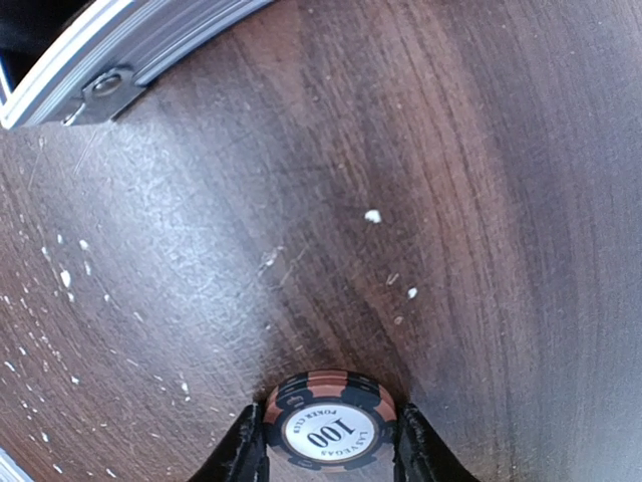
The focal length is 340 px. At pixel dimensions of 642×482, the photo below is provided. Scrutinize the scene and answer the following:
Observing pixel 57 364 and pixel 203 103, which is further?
pixel 57 364

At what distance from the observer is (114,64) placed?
4.6 centimetres

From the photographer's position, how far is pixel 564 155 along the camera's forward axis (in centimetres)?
6.9

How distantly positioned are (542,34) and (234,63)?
73 millimetres

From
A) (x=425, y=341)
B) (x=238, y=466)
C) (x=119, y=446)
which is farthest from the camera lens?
(x=119, y=446)

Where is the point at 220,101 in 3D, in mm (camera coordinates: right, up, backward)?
(-23, 30, -68)

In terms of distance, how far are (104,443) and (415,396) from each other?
0.128 metres

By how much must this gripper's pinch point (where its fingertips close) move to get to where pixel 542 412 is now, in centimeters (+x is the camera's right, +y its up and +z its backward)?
(7.6, -0.7, -0.2)

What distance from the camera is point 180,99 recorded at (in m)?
0.068

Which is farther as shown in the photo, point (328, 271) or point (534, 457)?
point (534, 457)

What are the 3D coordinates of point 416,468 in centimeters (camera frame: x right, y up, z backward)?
(2.2, -5.7, -6.9)

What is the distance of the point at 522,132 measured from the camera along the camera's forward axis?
0.068 m

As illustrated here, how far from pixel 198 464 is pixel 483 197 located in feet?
0.433

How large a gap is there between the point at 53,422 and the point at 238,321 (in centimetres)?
12.2

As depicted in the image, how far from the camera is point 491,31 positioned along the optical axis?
2.41 inches

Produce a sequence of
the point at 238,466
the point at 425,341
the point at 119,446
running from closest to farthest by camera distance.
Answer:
the point at 238,466 → the point at 425,341 → the point at 119,446

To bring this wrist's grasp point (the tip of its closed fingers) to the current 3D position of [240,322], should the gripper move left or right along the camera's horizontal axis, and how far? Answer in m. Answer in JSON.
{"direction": "left", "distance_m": 0.024}

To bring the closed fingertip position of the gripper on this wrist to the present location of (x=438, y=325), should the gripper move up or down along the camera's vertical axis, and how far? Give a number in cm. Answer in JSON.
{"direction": "up", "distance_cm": 3.2}

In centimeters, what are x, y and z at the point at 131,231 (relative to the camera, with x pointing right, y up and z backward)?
(-4.9, 0.2, -7.7)

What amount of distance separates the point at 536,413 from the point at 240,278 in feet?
0.359

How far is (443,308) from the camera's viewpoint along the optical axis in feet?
0.267

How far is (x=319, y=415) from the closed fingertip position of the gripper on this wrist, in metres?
0.011

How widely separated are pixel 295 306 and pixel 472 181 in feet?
0.169

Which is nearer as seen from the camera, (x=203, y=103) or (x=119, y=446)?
(x=203, y=103)

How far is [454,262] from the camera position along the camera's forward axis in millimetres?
78

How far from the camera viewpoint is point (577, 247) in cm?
7.6

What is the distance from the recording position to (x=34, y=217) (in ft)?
0.251
